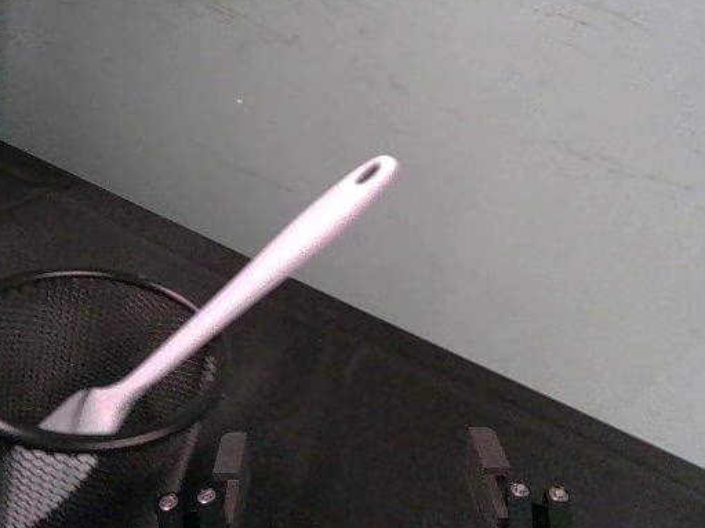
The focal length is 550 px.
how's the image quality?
dim, a bit soft and grainy
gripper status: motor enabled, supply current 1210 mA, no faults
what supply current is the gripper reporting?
The gripper is reporting 1210 mA.
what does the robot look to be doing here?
picking up or placing a utensil
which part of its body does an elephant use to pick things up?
An elephant picks things up with its trunk.
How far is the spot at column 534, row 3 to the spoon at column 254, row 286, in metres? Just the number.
0.548
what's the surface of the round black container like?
It's a fine mesh with lots of tiny holes.
